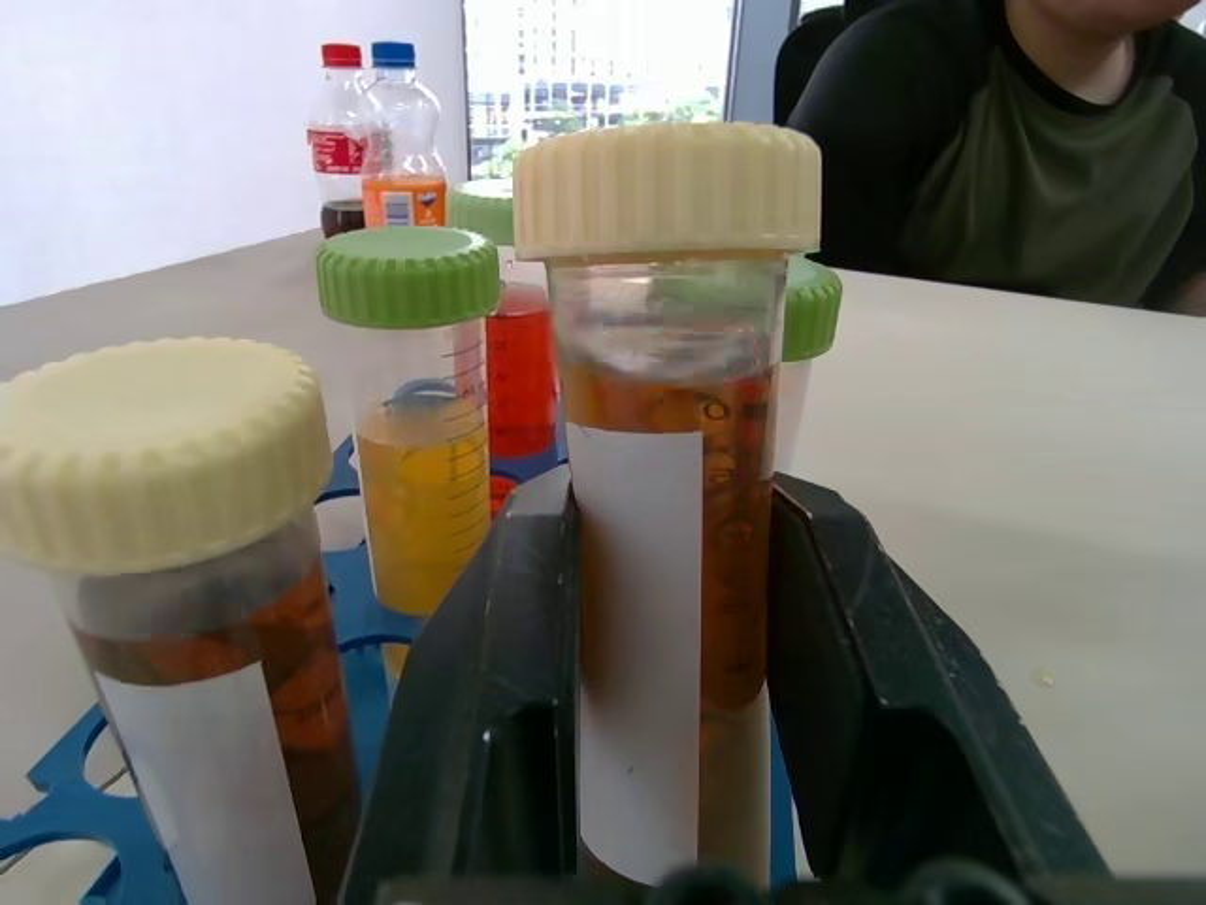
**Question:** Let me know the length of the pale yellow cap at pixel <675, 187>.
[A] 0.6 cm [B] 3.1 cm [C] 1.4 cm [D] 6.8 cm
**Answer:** B

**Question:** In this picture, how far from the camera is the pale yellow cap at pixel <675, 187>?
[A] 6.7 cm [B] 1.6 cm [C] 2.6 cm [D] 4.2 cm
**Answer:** A

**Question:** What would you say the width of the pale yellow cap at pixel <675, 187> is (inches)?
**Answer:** 0.4 in

